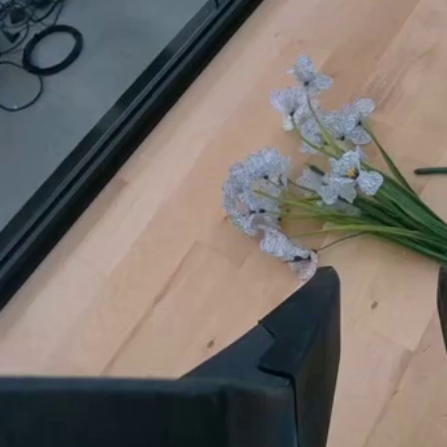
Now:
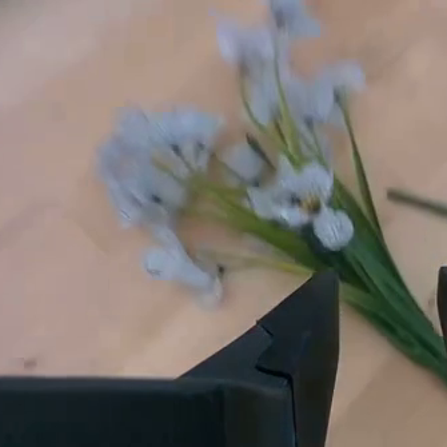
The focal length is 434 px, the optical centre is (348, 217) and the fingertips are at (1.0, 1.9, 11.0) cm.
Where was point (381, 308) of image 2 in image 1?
[428, 237]
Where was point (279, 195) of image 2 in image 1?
[333, 179]
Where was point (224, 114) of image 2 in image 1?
[291, 154]
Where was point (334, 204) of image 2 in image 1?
[367, 169]
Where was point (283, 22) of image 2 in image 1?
[307, 79]
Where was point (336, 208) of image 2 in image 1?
[369, 170]
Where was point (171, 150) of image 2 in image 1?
[264, 179]
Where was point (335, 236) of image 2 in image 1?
[372, 184]
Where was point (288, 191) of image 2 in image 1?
[337, 173]
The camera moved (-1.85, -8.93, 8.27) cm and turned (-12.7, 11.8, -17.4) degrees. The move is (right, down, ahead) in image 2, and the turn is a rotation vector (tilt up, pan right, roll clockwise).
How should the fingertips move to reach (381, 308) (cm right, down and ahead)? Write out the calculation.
In image 1: (428, 237)
Lens distortion: small
Corrected for the turn = (428, 237) rotated by (12.7, -11.8, 17.4) degrees = (344, 151)
Disparity in y = 151 - 308 = -157 px
Pixels from centre = 151 - 217 = -66 px
Depth = (focal length * move down - pixels from centre * move ahead) / disparity = (434 * (-8.93) - (-66) * 8.27) / (-157) = (-3875.62 - (-545.82)) / (-157) = -3329.8 / (-157) = 21.2 cm
Right of the camera = (x - centre x) * depth / focal length = (381 - 348) * 21.2 / 434 = 1.6 cm
Down from the camera = (y - centre y) * depth / focal length = (308 - 217) * 21.2 / 434 = 4.4 cm
Offset = (right, down, depth) - fingertips = (1.6, 4.4, 21.2) - (1.0, 1.9, 11.0) = (0.6, 2.5, 10.2) cm
Is that point where the fingertips would close? no
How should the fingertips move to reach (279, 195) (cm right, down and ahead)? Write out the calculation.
In image 1: (333, 179)
Lens distortion: small
Corrected for the turn = (333, 179) rotated by (12.7, -11.8, 17.4) degrees = (268, 60)
Disparity in y = 60 - 195 = -135 px
Pixels from centre = 60 - 217 = -157 px
Depth = (focal length * move down - pixels from centre * move ahead) / disparity = (434 * (-8.93) - (-157) * 8.27) / (-135) = (-3875.62 - (-1298.39)) / (-135) = -2577.23 / (-135) = 19.1 cm
Right of the camera = (x - centre x) * depth / focal length = (279 - 348) * 19.1 / 434 = -3.0 cm
Down from the camera = (y - centre y) * depth / focal length = (195 - 217) * 19.1 / 434 = -1.0 cm
Offset = (right, down, depth) - fingertips = (-3.0, -1.0, 19.1) - (1.0, 1.9, 11.0) = (-4.0, -2.9, 8.1) cm
Is that point where the fingertips would close? no
